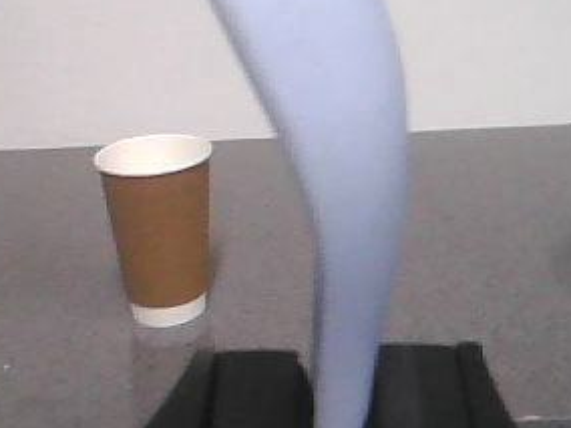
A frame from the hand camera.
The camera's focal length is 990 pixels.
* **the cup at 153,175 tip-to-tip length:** 149 millimetres
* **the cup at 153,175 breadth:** 69 millimetres
